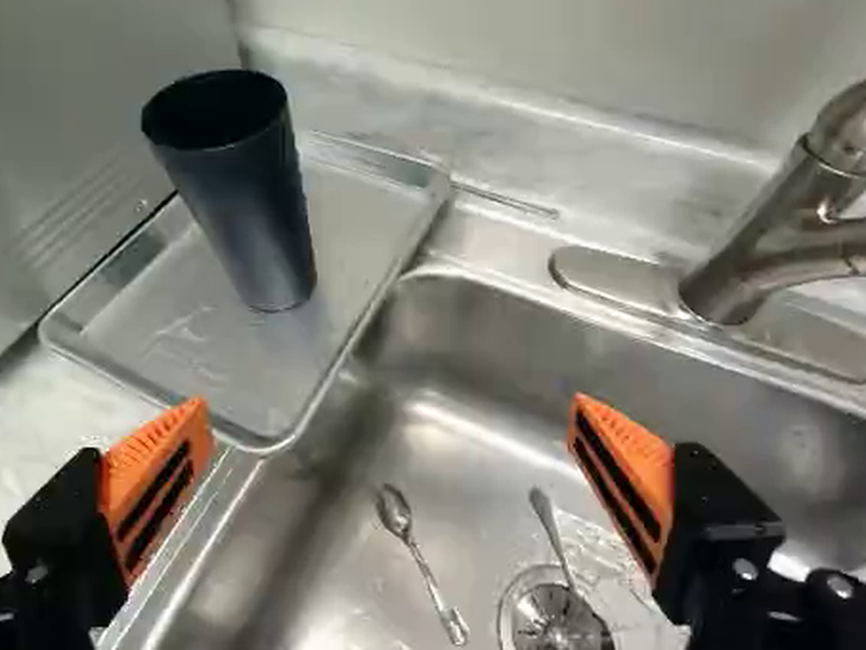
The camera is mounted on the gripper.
Input: Check which of the dark cup and the spoon near column 392, row 503 is farther from the camera.
Output: spoon
Input: width of the dark cup? Give it in millimeters. Digits only.
Output: 76
Input: How long do you think the dark cup is? Give it in millimeters. Digits only.
Output: 171
